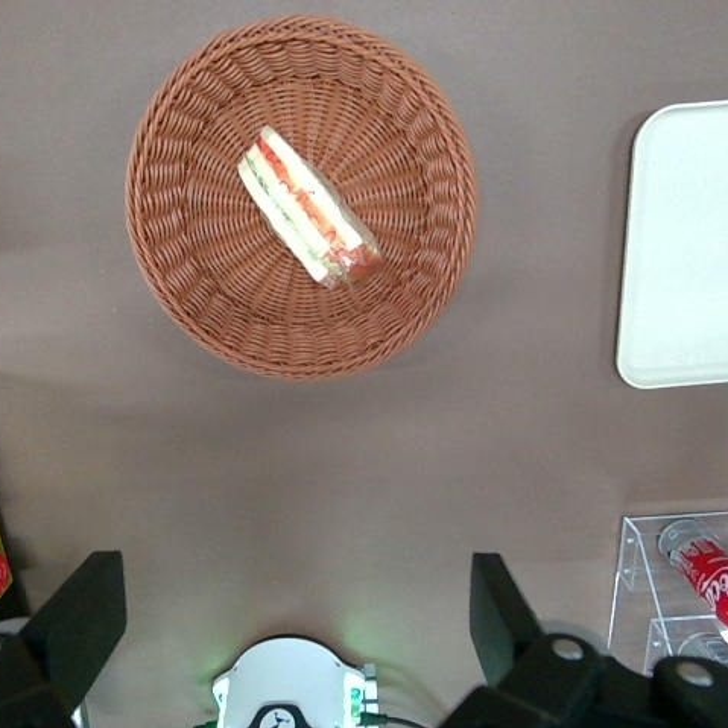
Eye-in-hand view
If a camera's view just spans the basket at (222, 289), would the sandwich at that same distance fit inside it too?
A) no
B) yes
B)
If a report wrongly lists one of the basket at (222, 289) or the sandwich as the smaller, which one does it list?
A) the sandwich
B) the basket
B)
